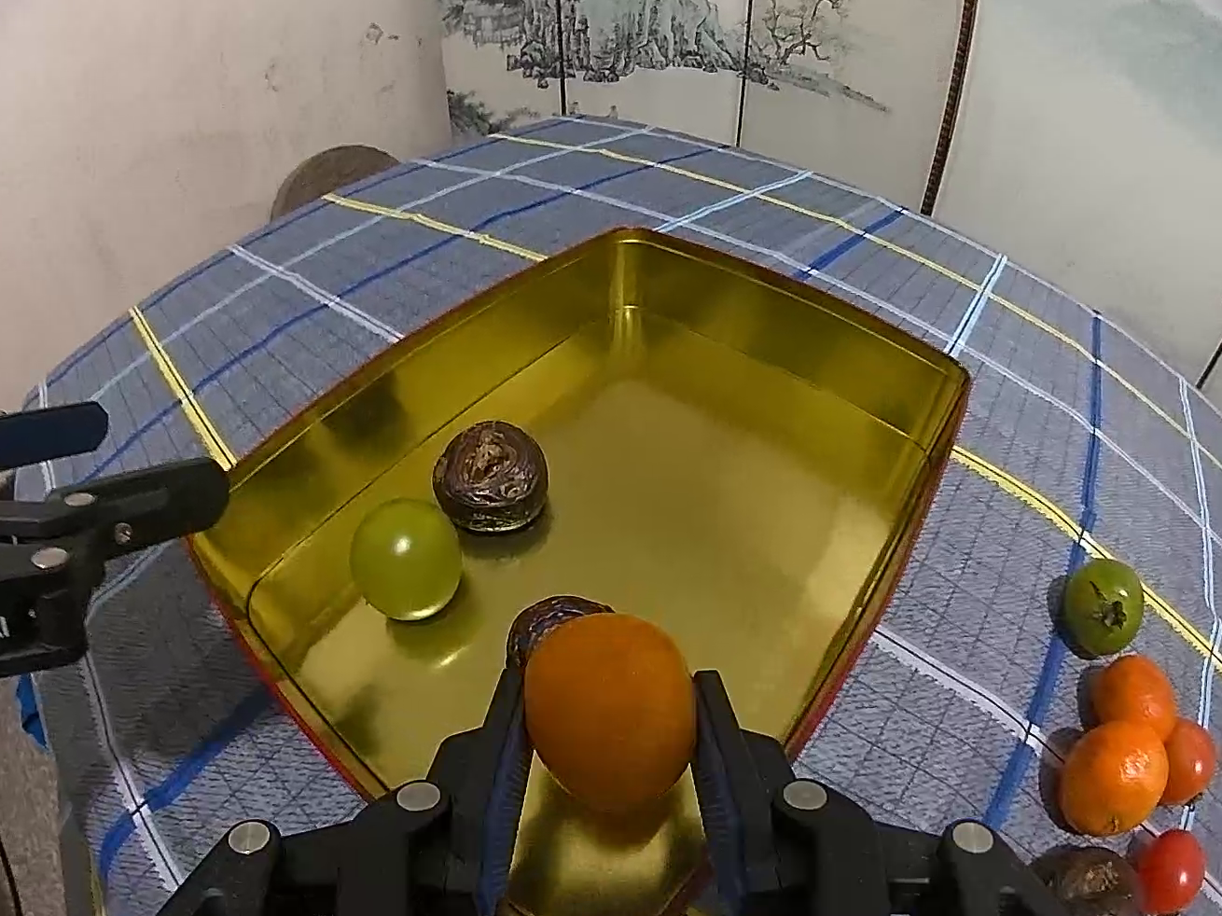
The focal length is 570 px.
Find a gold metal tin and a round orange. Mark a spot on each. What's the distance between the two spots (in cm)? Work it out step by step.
Gold metal tin: at (893, 393), depth ~ 21.7 cm
Round orange: at (613, 710), depth ~ 9.5 cm
Gap across the image ~ 15.2 cm
Depth gap = 21.7 - 9.5 = 12.2 cm
Total distance = sqrt(gap across the image**2 + depth gap**2) = sqrt(15.2**2 + 12.2**2) = 19.5 cm
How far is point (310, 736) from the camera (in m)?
0.110
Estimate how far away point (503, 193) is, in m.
0.406
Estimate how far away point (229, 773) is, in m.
0.145
